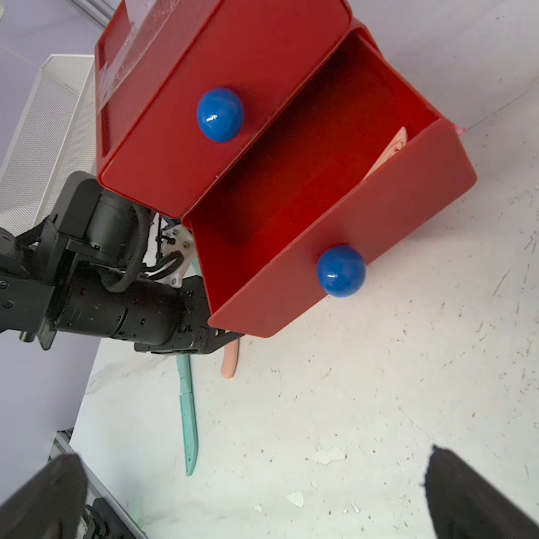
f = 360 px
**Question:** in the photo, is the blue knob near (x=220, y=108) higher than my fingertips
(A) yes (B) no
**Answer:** (A)

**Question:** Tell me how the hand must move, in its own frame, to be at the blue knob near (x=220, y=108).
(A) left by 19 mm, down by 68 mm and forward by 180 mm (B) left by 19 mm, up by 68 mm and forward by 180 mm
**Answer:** (B)

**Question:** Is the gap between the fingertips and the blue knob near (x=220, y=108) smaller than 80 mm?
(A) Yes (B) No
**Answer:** (B)

